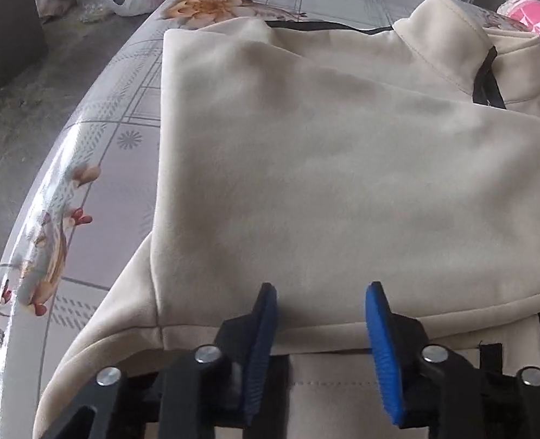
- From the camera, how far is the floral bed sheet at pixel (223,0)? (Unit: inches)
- 11.0in
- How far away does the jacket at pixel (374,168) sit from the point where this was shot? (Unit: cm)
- 17.3cm
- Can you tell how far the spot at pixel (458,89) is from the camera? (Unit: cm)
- 22.8cm
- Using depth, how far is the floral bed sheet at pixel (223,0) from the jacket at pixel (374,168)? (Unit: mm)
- 242mm
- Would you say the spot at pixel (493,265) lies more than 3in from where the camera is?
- yes
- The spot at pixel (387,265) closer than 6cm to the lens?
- no
